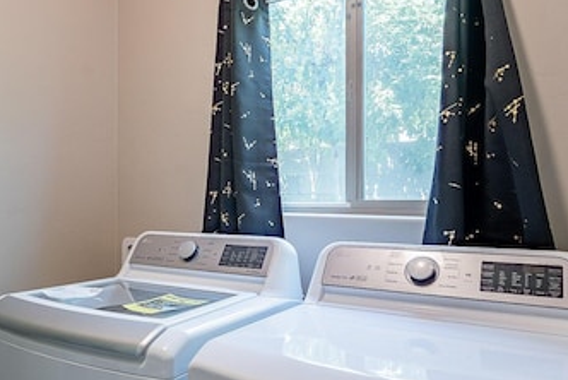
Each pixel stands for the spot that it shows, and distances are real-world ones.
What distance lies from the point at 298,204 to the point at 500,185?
0.72m

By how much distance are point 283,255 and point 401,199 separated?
475 millimetres

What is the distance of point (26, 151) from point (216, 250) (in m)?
0.87

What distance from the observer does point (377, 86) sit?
1.70 m

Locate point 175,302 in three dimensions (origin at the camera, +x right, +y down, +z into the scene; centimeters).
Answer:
(-30, 30, 123)

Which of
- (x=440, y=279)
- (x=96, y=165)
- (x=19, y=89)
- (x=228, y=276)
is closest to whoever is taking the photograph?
(x=440, y=279)

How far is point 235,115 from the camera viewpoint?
67.6 inches

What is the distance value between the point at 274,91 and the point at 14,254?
119 cm

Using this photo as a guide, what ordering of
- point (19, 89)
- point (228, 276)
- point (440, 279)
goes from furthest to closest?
point (19, 89) > point (228, 276) > point (440, 279)

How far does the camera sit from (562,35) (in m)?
1.31

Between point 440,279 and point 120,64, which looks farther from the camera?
point 120,64

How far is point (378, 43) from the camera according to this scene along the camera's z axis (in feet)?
5.58

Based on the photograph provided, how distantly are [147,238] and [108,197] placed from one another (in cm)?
54

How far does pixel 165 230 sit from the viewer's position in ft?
6.47

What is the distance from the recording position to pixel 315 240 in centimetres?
169

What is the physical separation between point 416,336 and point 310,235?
759mm

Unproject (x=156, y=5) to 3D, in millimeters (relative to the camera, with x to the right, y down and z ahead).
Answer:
(-562, -797, 2006)

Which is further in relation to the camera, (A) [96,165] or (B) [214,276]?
(A) [96,165]

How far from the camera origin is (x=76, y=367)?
932 millimetres

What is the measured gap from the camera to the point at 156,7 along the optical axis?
6.58 feet

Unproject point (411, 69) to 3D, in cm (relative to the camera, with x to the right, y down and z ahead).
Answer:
(41, -40, 164)

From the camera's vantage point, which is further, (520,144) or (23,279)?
(23,279)

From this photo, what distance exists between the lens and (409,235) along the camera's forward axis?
1519 millimetres
